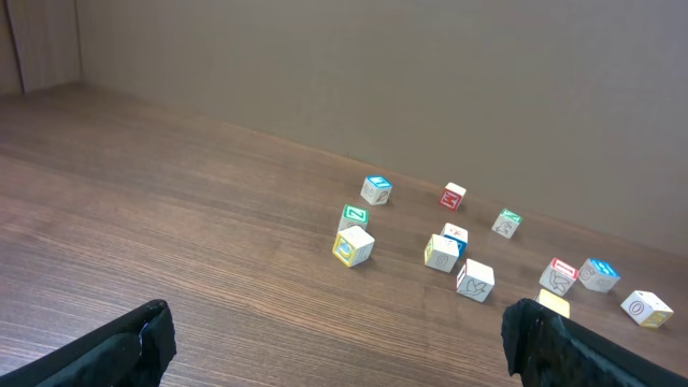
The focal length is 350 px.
Tell me the distance between the camera and the yellow cube at [553, 299]. Use centimetres.
=> approx. 37 centimeters
Please estimate how far the airplane cube at [476, 274] lies ahead of the gripper tips along its pointing axis. Use centimetres.
=> approx. 23 centimeters
Must the jaws be moved left so they line up with the yellow cube at [553, 299]?
=> no
